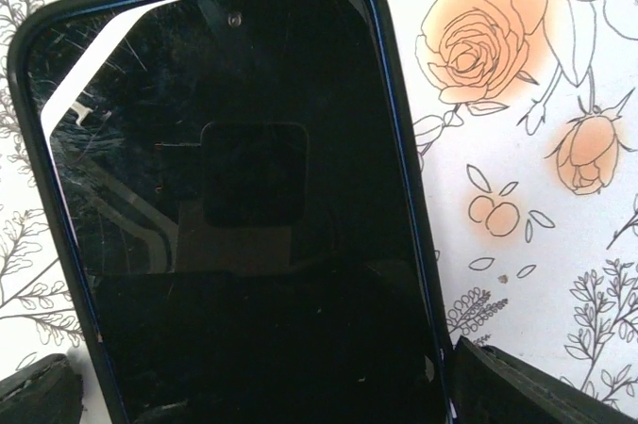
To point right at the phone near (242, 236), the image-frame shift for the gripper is up.
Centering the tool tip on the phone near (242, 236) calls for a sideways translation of 7 millimeters to the left.
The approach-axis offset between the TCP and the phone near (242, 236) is 11 millimeters.
